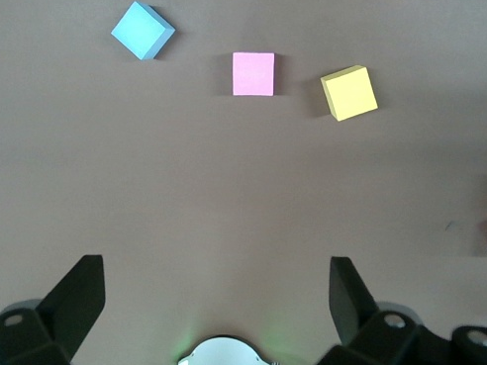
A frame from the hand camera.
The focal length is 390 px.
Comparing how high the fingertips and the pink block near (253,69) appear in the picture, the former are lower.
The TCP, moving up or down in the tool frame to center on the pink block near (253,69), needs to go 120 millimeters up.
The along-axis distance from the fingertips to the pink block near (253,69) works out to 408 millimeters.
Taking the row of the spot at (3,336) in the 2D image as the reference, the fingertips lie above it.
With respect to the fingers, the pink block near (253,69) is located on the right.
